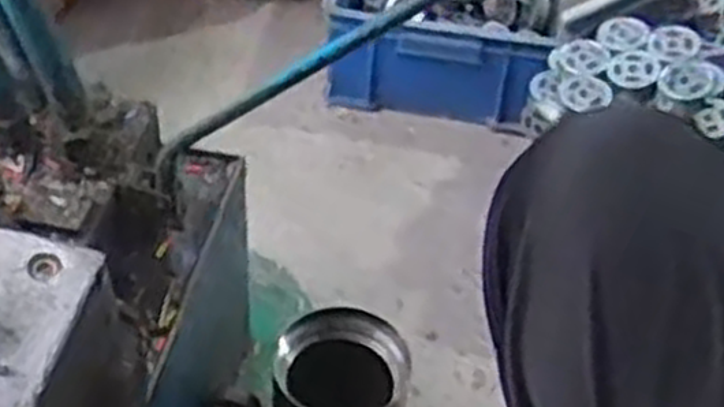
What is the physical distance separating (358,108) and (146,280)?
24.11 inches

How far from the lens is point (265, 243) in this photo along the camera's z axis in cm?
125.6

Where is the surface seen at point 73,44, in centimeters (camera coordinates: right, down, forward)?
(-43.3, -23.8, 159.5)

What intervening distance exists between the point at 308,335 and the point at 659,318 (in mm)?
455

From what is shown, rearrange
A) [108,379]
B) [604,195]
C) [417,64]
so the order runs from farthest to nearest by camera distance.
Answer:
[417,64], [108,379], [604,195]

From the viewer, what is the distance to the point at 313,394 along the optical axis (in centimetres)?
96.6

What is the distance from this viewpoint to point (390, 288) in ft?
4.04

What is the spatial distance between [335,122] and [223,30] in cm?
21.0

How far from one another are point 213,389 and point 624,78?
1.801ft

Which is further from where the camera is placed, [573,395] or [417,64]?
[417,64]

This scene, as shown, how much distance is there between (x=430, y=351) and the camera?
3.757 ft

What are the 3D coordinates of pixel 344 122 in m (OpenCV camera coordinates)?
(-0.023, -0.106, 1.410)

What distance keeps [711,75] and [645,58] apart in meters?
0.07

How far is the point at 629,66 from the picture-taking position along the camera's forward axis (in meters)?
1.15

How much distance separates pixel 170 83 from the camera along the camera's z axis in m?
1.47

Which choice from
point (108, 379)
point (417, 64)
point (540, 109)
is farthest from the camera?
point (417, 64)

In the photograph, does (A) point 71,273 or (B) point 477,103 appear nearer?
(A) point 71,273

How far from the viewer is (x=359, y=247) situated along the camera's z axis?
1277mm

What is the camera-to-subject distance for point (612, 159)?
22.19 inches

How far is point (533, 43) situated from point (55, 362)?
91.2 cm

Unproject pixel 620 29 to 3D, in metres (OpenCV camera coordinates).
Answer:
(0.276, -0.185, 1.175)

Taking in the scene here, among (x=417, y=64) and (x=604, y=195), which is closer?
(x=604, y=195)

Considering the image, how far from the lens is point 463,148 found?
4.554 ft
